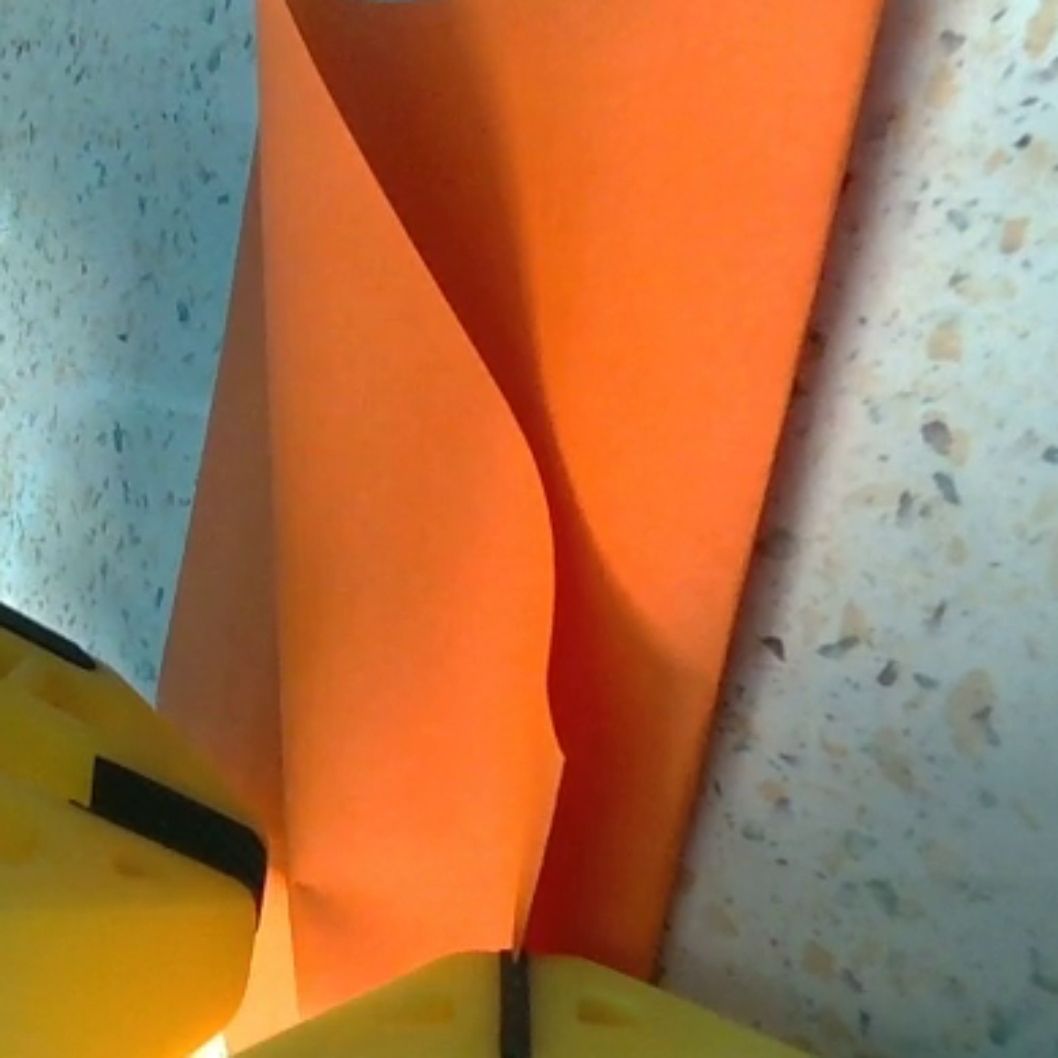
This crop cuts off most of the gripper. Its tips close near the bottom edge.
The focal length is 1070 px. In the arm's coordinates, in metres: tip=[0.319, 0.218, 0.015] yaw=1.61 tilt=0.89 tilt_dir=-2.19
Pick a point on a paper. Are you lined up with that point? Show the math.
Paper: pixel (526, 284)
Going straight down, the gripper lands at: (590, 988)
Offset right in the picture: about -0.001 m
Offset up in the picture: about 0.065 m
Picture right, in the arm's axes = (cos(yaw), sin(yaw)) = (cos(1.61), sin(1.61)) = (-0.039, 0.999)
Picture up, in the arm's axes = (-sin(yaw), cos(yaw)) = (-0.999, -0.039)
Move = offset right * picture right + offset up * picture up = -0.001 * (-0.039, 0.999) + 0.065 * (-0.999, -0.039) = (-0.065, -0.004) m
Goal = tip + move = (0.319, 0.218) + (-0.065, -0.004) = (0.254, 0.214) m
Distance to move = sqrt((-0.065)^2 + (-0.004)^2) = 0.065 m
Lined up (within 0.02 m)? 0.065 >= 0.02, so no
